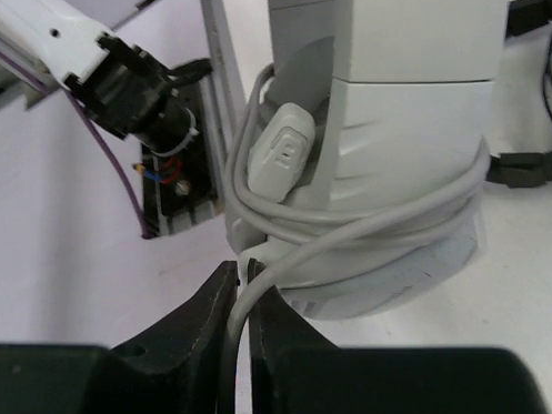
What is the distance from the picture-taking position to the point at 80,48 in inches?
14.82

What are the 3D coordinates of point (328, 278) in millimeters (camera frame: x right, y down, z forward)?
(17, 23, 140)

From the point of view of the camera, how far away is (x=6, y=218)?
2.103 feet

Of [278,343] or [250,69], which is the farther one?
[250,69]

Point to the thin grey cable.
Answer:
[350, 225]

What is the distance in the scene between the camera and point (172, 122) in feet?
1.51

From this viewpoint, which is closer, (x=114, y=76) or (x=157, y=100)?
(x=114, y=76)

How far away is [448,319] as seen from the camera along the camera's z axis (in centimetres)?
30.9

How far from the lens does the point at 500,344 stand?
28.9cm

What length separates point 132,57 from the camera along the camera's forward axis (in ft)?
1.30

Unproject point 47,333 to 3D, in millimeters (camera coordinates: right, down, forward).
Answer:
(-270, 149, 496)

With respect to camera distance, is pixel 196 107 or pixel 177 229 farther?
pixel 196 107

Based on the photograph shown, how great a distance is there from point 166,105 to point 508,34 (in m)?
0.32

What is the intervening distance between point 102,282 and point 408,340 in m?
0.34

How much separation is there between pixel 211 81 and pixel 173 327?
508 millimetres

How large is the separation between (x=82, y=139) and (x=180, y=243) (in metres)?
0.29

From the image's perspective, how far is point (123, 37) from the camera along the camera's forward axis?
68.6 cm

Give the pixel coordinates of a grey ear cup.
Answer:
(394, 276)

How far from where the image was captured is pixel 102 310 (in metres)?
0.47
